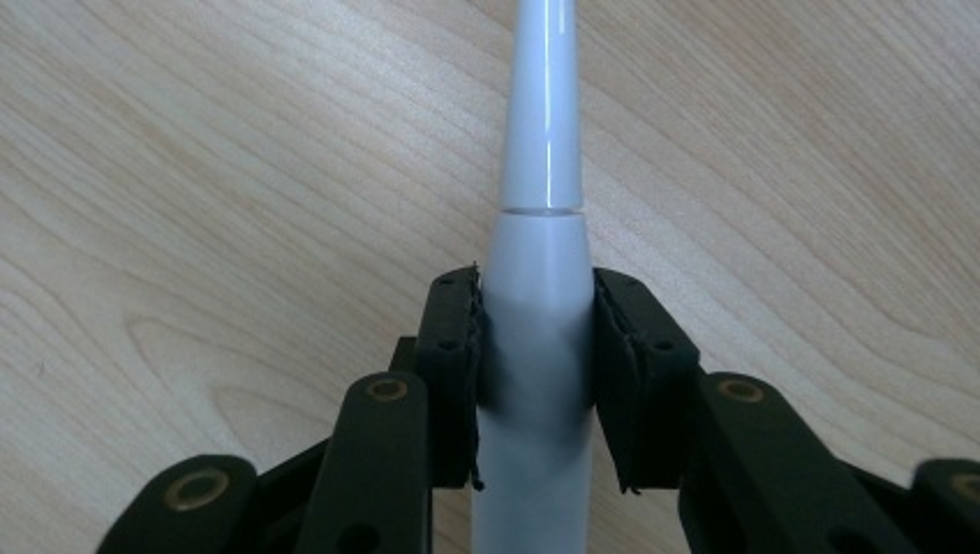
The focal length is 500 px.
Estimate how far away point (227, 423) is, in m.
0.131
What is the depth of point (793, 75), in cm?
12.9
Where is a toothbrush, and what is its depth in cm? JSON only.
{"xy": [535, 386], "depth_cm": 9.0}
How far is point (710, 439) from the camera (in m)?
0.065
